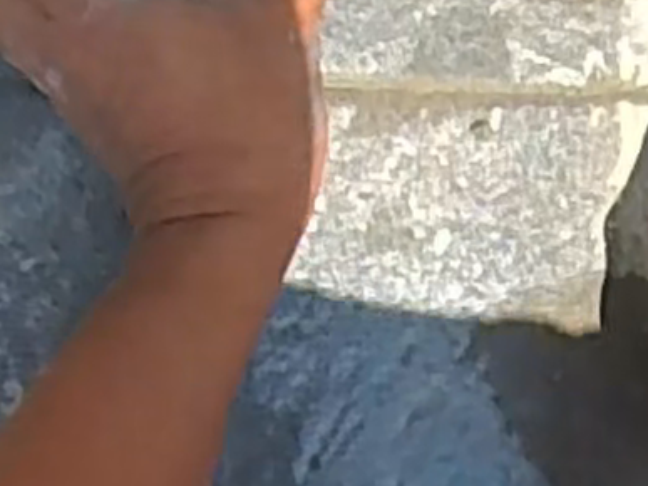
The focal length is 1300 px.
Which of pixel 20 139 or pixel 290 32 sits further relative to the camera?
pixel 20 139

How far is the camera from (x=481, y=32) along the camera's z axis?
0.448 m

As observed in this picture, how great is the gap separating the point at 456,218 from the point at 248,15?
0.119 meters

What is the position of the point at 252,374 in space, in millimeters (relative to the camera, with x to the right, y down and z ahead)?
(-24, 43, 432)

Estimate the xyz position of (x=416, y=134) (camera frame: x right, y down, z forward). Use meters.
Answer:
(0.031, -0.037, 0.442)

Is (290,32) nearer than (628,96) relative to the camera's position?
Yes

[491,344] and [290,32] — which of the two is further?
[491,344]

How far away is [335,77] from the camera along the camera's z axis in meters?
0.439

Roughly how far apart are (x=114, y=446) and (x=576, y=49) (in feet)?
0.761

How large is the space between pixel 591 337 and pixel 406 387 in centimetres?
6.7

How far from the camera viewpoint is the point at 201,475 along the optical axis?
1.082 ft

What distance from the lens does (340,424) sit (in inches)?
17.12

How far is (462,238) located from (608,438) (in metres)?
0.084

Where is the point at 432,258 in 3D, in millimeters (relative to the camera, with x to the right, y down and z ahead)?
(37, 5, 441)

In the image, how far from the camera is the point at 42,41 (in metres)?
0.363

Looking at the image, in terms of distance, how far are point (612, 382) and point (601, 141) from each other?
0.272 feet

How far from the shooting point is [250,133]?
349mm

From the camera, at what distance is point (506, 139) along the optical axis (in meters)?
0.447

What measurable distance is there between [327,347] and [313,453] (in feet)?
0.113

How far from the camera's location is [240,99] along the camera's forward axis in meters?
0.349

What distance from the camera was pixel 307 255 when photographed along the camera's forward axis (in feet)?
1.429
